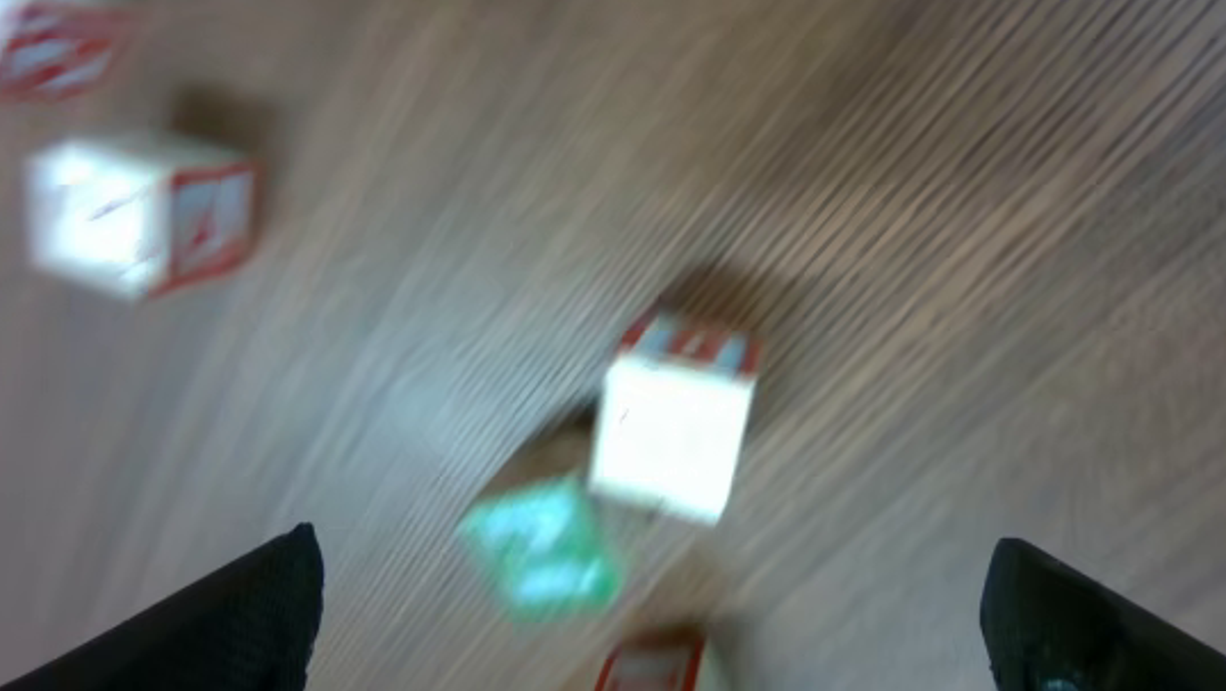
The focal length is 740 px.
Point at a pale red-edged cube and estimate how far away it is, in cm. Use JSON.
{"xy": [661, 678], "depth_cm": 18.8}
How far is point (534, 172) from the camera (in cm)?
17.6
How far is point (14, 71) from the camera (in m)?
0.174
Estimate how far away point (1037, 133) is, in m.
0.148
